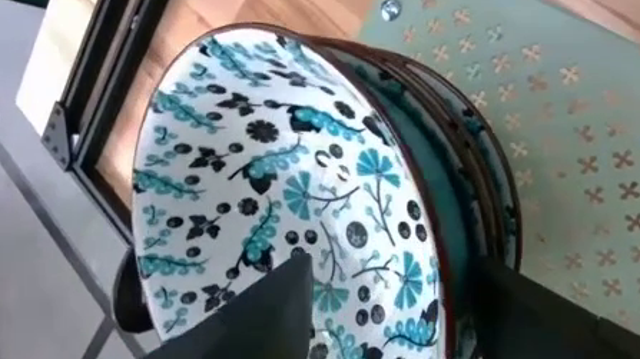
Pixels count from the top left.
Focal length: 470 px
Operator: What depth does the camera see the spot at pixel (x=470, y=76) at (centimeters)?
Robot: 18.9 cm
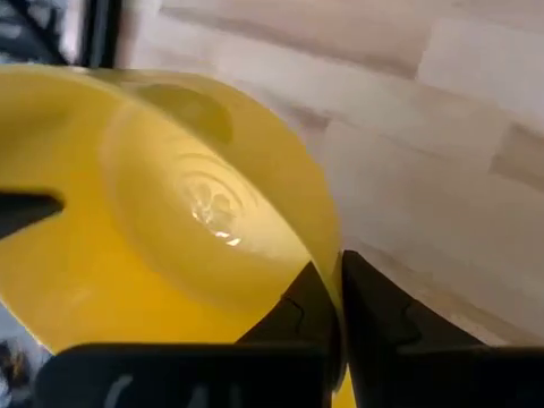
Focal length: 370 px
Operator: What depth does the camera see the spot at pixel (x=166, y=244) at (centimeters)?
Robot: 15.5 cm
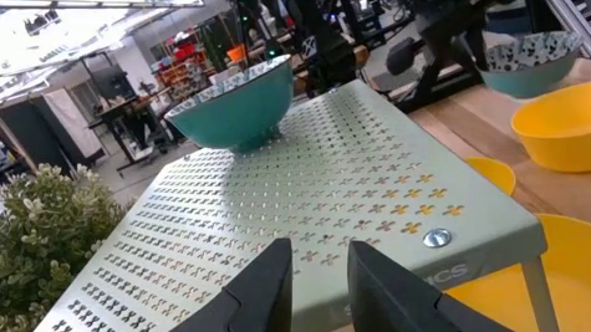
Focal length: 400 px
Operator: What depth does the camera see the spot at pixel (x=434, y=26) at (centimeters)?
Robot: 51.0 cm
